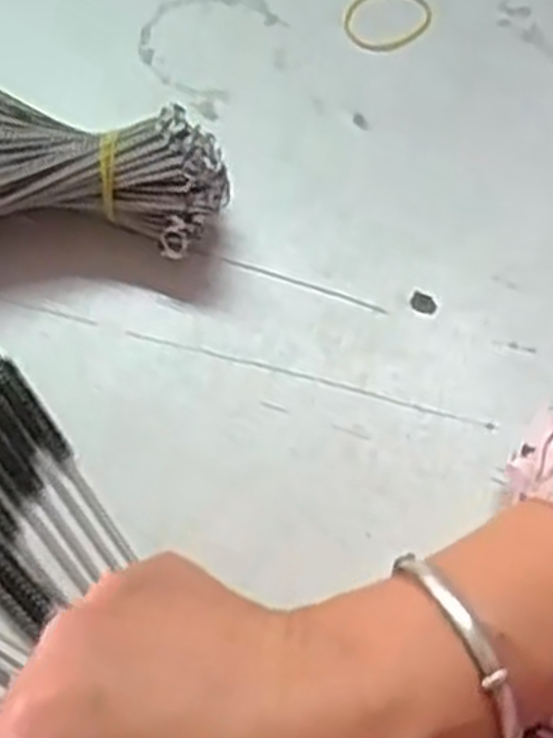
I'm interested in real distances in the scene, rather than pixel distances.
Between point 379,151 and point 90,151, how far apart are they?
4.87 inches

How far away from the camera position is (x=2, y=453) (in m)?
0.377

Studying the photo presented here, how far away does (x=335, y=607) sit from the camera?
0.965ft

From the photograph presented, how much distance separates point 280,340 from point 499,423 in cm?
8.6

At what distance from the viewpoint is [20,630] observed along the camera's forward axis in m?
0.347

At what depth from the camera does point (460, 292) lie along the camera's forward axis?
0.418 metres

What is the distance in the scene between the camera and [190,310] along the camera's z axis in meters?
0.413

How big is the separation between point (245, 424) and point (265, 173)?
11.6cm

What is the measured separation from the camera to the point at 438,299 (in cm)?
41.7

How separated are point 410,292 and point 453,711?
0.189 metres

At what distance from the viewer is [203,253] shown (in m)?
0.426

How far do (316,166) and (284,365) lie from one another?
98 millimetres

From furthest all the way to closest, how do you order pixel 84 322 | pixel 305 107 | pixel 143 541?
pixel 305 107, pixel 84 322, pixel 143 541

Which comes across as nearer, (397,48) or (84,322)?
(84,322)

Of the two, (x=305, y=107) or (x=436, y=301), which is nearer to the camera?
(x=436, y=301)

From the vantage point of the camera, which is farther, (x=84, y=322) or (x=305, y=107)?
(x=305, y=107)

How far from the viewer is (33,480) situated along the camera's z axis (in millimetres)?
373

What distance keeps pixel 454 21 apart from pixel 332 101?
0.075 metres

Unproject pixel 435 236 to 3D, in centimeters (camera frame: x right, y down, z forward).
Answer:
(6.3, -5.3, 42.8)

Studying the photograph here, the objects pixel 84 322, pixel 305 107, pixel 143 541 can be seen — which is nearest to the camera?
pixel 143 541

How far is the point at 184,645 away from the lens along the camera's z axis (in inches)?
10.81

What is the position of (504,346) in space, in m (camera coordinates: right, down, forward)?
(0.086, -0.009, 0.407)

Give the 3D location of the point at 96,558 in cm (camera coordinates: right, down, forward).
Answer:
(-6.0, 6.3, 36.0)
